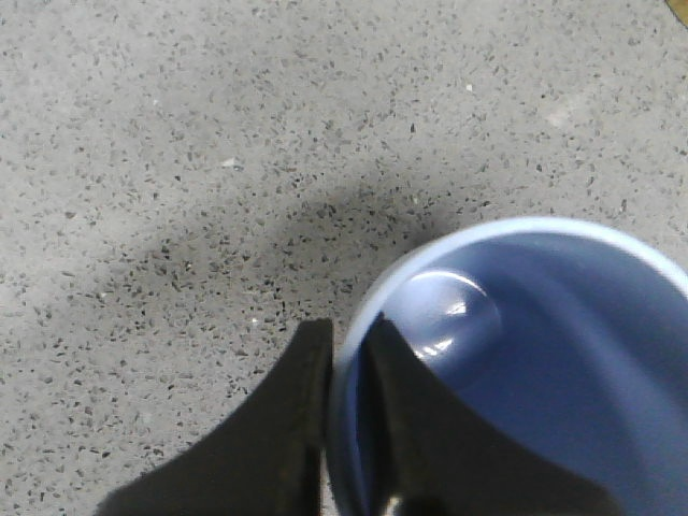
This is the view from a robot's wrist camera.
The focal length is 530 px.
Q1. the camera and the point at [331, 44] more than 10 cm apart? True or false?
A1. True.

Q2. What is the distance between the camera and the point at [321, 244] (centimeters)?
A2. 20.4 cm.

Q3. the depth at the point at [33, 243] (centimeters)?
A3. 19.6 cm.

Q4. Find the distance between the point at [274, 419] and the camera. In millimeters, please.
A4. 79 mm.

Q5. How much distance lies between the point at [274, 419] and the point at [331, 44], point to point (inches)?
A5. 6.6 in.

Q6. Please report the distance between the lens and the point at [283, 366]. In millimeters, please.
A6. 97 mm.

